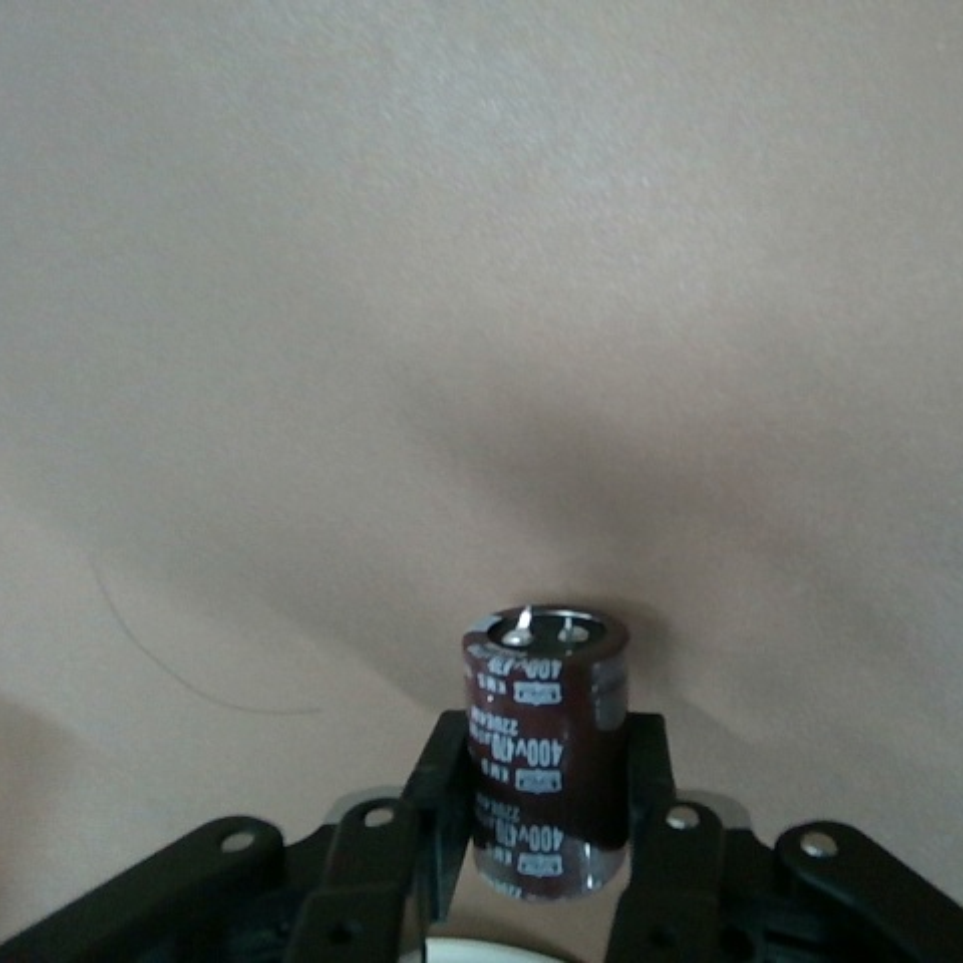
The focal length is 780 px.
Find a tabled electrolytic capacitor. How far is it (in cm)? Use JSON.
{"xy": [544, 671], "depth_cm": 12.7}
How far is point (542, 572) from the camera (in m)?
0.168
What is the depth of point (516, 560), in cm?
16.8
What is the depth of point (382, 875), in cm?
9.9
